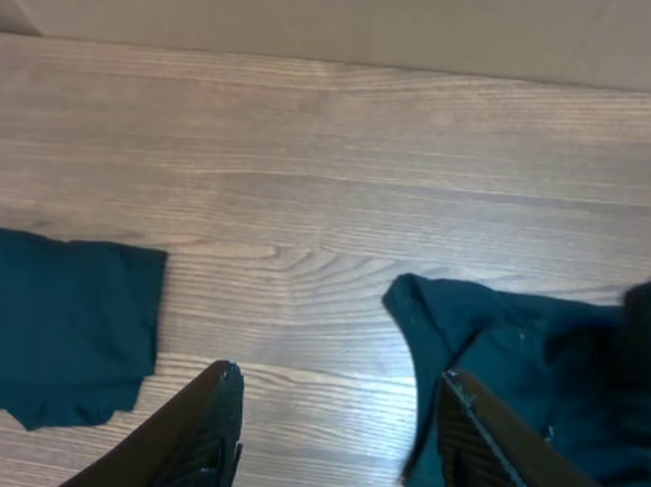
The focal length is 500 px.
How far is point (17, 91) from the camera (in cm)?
62.1
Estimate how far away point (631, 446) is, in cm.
46.3
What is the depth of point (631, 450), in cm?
46.2
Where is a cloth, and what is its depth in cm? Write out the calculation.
Pixel: (22, 333)
Endpoints: (7, 410), (31, 235)
Size in pixels = sqrt((31 - 7)^2 + (410 - 235)^2) = 177 px
Real size ≈ 16.5 cm
Distance = focal length * real size / size in pixels = 500 * 16.5 / 177 = 46.6 cm
